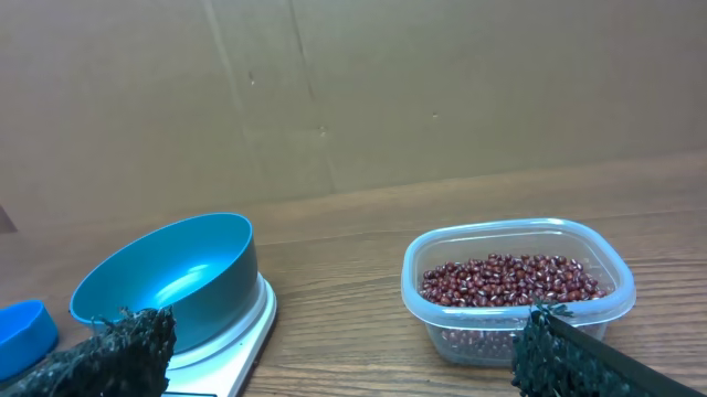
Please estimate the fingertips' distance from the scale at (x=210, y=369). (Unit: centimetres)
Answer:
27.3 cm
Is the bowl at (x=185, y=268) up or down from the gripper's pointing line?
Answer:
Down
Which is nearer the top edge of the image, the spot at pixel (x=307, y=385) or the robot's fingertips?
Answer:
The robot's fingertips
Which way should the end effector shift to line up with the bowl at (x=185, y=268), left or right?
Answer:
Left
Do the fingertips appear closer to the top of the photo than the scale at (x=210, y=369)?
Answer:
Yes
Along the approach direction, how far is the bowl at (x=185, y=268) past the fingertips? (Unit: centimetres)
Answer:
27.2 cm
